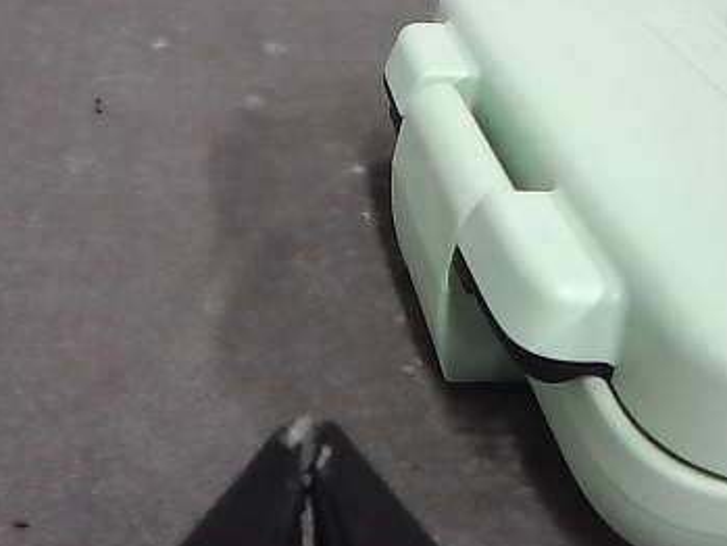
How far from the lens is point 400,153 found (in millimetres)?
337

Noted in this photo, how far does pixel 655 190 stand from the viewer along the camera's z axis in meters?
0.25

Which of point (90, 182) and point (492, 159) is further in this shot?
point (90, 182)

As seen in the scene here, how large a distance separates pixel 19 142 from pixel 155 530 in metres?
0.22

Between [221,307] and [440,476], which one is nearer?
[440,476]

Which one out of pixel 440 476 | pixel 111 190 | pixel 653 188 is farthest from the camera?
pixel 111 190

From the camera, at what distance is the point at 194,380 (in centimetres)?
29.8

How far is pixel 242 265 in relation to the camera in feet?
1.15

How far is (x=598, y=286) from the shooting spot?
230mm

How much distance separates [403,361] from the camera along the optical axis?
1.042 feet

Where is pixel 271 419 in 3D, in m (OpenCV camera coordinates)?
(-0.028, 0.045, 0.289)

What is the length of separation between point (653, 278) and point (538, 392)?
0.195 feet

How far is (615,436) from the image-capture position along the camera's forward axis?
0.23 metres

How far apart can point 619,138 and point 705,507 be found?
10.7 cm

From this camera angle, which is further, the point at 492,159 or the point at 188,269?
the point at 188,269

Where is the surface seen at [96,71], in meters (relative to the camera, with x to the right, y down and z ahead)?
(-0.135, -0.102, 0.467)

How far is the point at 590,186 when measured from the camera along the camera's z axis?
0.26m

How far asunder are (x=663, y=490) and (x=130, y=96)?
12.62 inches

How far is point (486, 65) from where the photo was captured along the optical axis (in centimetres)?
32.2

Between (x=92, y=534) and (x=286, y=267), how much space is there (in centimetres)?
13.3

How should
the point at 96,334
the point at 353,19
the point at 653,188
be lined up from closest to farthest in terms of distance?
the point at 653,188
the point at 96,334
the point at 353,19

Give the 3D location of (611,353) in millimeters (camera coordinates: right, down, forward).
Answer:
(60, 19, 235)

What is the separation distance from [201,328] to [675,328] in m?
0.16
